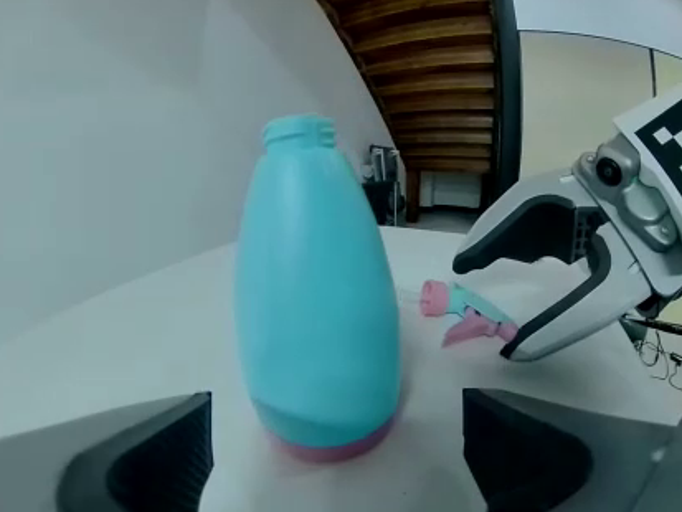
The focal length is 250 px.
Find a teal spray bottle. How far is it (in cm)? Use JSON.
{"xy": [312, 303], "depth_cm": 8.7}
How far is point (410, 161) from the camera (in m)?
3.056
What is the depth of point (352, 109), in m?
1.907
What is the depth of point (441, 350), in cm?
17.2
